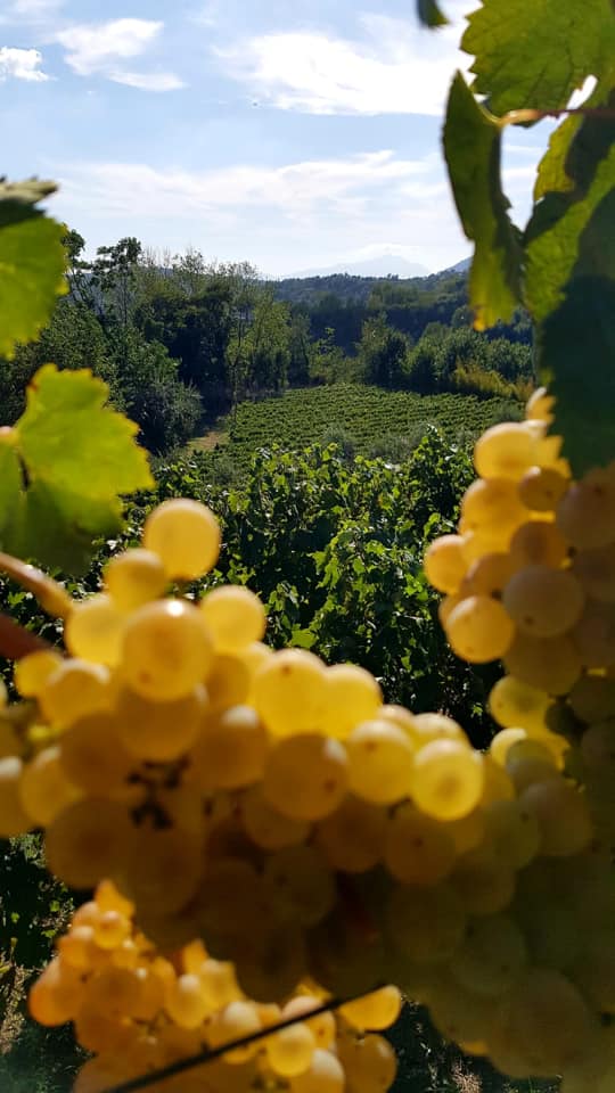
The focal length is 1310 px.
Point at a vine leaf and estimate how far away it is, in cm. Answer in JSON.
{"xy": [483, 205], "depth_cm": 41.8}
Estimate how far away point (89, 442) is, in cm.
41.5
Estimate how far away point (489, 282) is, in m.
0.417
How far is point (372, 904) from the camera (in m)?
0.406
